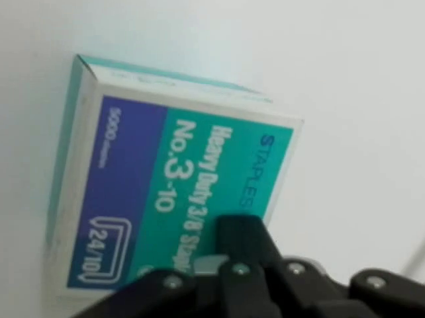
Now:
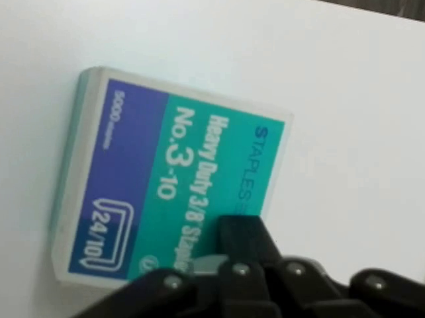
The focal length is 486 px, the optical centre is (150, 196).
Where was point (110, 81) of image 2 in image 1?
moved
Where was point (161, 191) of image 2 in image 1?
moved
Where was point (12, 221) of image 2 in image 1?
[50, 39]
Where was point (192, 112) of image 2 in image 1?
moved
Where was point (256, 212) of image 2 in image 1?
moved
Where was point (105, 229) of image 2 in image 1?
moved
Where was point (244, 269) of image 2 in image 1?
on the gripper
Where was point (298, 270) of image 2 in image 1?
on the gripper
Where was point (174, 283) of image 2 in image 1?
on the gripper
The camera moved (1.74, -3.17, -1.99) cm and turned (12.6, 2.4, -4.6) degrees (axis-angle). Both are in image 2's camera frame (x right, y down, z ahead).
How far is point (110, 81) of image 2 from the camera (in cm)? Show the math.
Same point in image 1: it moved, so can't triangulate
Depth ≈ 15.2 cm
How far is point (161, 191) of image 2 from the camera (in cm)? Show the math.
Same point in image 1: it moved, so can't triangulate
Depth ≈ 16.3 cm
